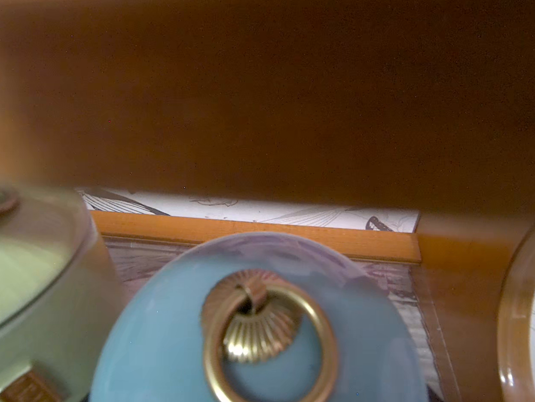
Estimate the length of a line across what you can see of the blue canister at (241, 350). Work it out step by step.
Real size ≈ 7.6 cm
Edge pixels: (102, 350), (415, 350)
Apparent size = 415 − 102 = 313 px
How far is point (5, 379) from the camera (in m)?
0.081
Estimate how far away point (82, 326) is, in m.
0.096
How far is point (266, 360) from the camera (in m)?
0.061
